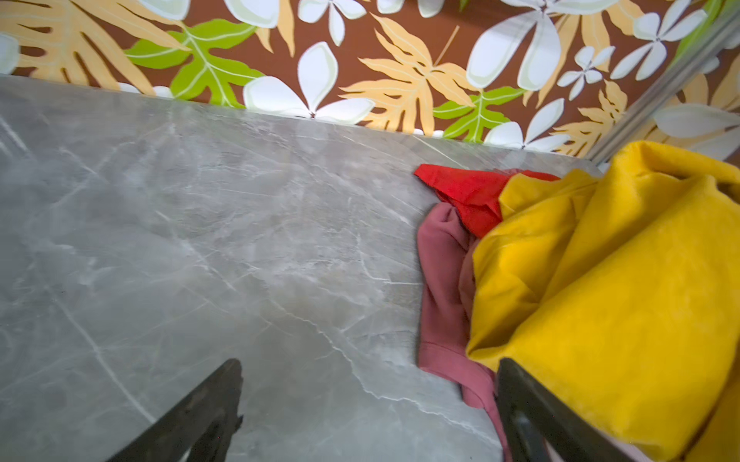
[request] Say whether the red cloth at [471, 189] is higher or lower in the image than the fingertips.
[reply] higher
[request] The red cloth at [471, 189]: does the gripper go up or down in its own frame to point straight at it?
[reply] down
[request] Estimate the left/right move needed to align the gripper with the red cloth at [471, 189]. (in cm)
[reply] 14.5 centimetres to the right
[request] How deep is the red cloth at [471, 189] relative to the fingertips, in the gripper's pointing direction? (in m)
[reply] approximately 0.278 metres
